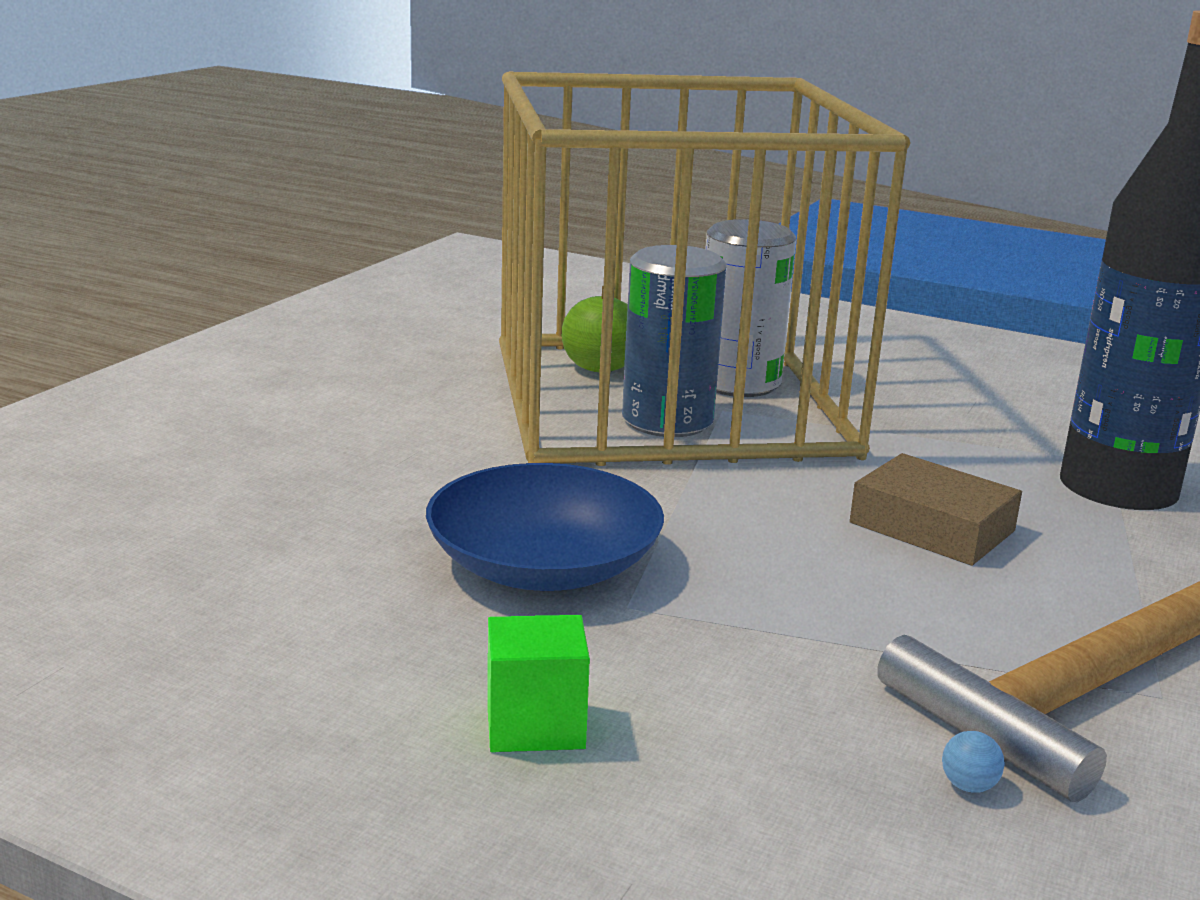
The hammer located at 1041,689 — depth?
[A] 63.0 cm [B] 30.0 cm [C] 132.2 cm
A
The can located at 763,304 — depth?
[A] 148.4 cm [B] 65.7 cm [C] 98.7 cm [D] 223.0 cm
C
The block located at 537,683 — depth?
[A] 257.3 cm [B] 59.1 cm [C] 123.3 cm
B
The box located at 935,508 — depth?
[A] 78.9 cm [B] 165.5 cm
A
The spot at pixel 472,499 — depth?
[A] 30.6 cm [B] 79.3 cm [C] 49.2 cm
B
